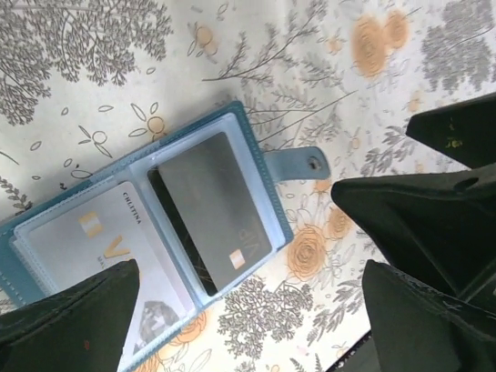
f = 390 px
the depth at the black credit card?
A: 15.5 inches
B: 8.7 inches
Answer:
B
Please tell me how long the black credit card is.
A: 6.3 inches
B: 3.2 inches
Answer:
B
